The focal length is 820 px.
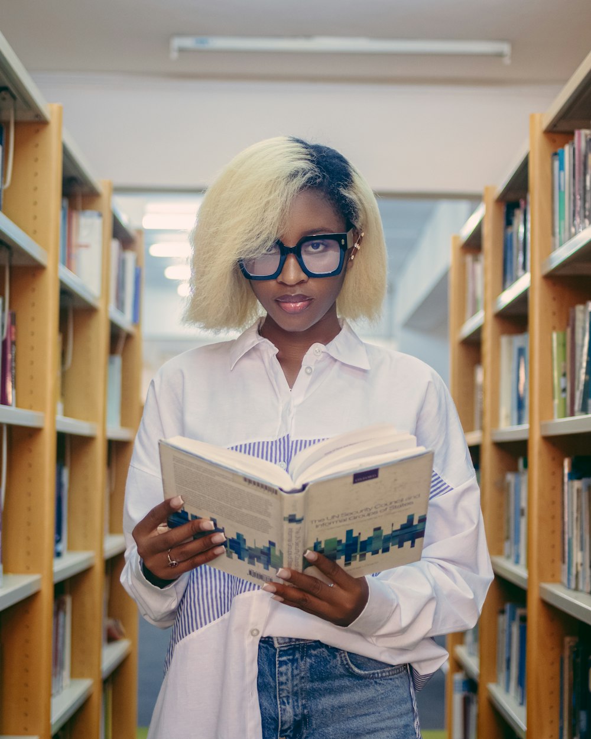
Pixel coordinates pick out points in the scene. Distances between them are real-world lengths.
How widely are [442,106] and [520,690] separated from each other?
2.59 m

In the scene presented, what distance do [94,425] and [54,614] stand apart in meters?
0.65

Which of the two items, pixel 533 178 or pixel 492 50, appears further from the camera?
pixel 492 50

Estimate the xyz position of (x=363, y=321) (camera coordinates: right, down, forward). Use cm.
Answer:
(13, -9, 155)

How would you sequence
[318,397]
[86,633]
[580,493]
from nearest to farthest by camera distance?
[318,397] → [580,493] → [86,633]

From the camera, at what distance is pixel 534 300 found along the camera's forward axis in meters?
2.29

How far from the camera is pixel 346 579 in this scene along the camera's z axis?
1.10m

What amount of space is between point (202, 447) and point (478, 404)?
2658 mm

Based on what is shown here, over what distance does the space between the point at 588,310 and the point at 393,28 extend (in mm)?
1776

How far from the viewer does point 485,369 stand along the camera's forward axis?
2.95 m

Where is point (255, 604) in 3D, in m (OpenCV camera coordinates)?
(-0.06, 0.34, 1.20)

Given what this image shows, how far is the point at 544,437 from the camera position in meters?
2.28

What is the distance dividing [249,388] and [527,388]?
63.9 inches

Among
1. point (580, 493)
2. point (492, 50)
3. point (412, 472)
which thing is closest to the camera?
point (412, 472)

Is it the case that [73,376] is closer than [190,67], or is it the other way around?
[73,376]

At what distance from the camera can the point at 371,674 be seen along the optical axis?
47.5 inches

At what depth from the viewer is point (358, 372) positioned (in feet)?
4.43

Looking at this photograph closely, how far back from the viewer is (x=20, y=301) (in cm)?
224

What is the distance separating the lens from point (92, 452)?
2.96 meters

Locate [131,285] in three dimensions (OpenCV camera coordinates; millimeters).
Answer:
(-725, -372, 3623)

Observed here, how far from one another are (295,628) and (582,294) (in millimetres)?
1488

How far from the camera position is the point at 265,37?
135 inches

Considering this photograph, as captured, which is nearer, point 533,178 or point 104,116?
point 533,178
